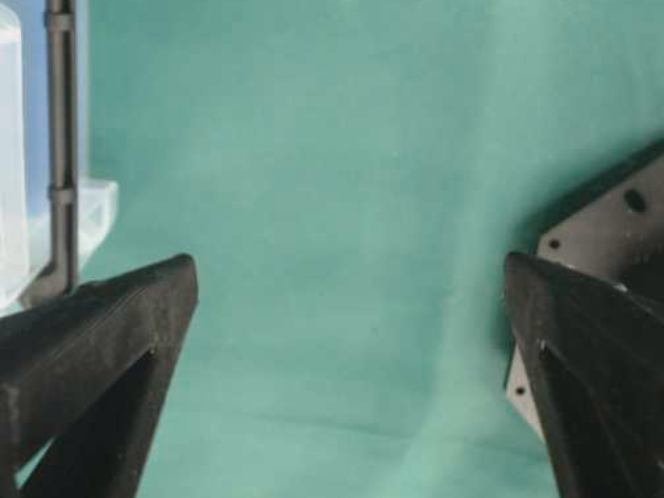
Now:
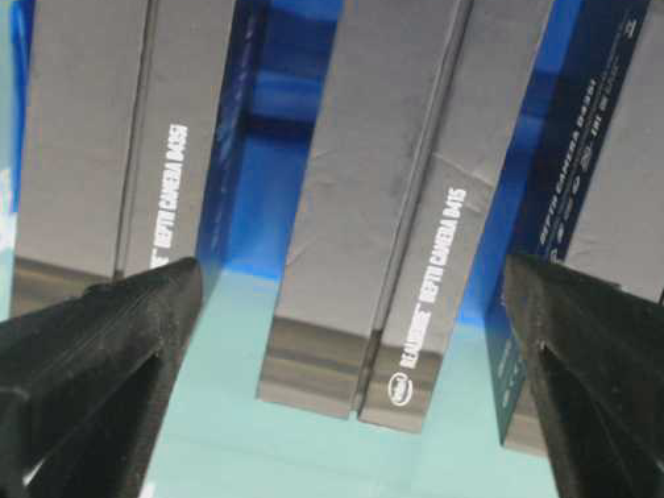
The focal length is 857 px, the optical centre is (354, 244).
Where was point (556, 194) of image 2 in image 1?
out of view
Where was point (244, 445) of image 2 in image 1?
out of view
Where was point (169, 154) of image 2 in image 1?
out of view
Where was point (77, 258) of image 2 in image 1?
out of view
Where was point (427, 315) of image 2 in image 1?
out of view
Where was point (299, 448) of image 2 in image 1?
out of view
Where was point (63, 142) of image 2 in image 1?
out of view
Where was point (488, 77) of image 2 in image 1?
out of view
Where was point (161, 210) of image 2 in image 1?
out of view
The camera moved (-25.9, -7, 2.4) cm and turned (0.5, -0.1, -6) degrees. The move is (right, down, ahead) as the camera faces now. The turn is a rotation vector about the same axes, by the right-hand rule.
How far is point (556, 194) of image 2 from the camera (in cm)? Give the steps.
Match in image 1: out of view, so can't triangulate
Estimated depth ≈ 27.8 cm
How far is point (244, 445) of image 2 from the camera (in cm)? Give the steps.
Match in image 1: out of view, so can't triangulate
Estimated depth ≈ 35.3 cm
